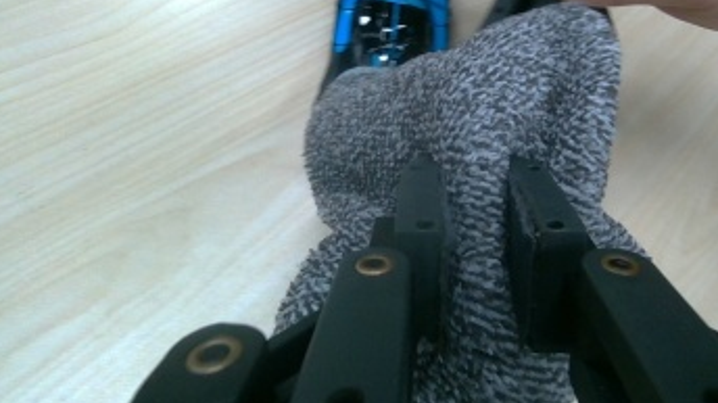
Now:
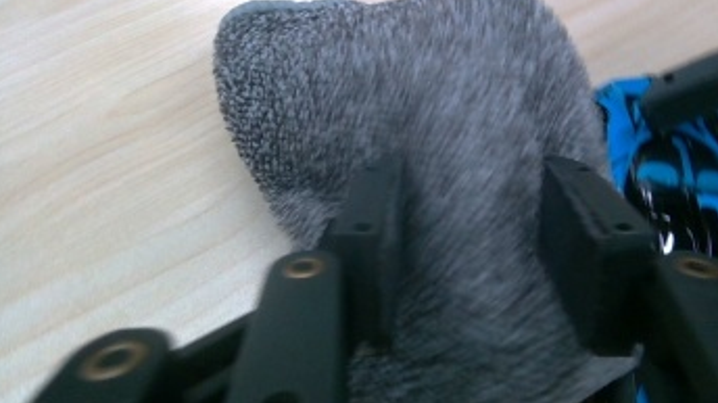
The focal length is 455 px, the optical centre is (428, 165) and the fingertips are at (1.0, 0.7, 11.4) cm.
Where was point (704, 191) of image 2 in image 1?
[402, 4]
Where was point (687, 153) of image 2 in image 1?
out of view
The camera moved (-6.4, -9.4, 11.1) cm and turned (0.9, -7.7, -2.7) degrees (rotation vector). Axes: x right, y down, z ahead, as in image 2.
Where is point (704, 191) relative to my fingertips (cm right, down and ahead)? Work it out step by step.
In image 1: (402, 4)
Lens distortion: small
Without the rotation = (402, 4) rotated by (-0.9, 7.7, 2.7) degrees = (471, 12)
Shift in x = 471 - 704 = -233 px
Pixels from centre = 471 - 428 = 43 px
Depth = (focal length · move right - pixels from centre · move ahead) / shift = (455 · (-6.4) - 43 · 11.1) / (-233) = (-2912 - 477.3) / (-233) = -3389.3 / (-233) = 14.5 cm
Right of the camera = (x - centre x) · depth / focal length = (704 - 428) · 14.5 / 455 = 8.8 cm
Down from the camera = (y - centre y) · depth / focal length = (191 - 165) · 14.5 / 455 = 0.8 cm
From the fingertips = (right, down, depth) - fingertips = (8.8, 0.8, 14.5) - (1.0, 0.7, 11.4) = (7.8, 0.1, 3.1) cm
Would closing now pinch that exact spot? no
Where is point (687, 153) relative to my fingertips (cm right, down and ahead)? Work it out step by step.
In image 1: out of view, so can't triangulate
Depth by eye ≈ 15.2 cm
Right of the camera = (x - centre x) · depth / focal length = (687 - 428) · 15.2 / 455 = 8.7 cm
Down from the camera = (y - centre y) · depth / focal length = (153 - 165) · 15.2 / 455 = -0.4 cm
From the fingertips = (right, down, depth) - fingertips = (8.7, -0.4, 15.2) - (1.0, 0.7, 11.4) = (7.7, -1.1, 3.8) cm
Would closing now pinch that exact spot? no
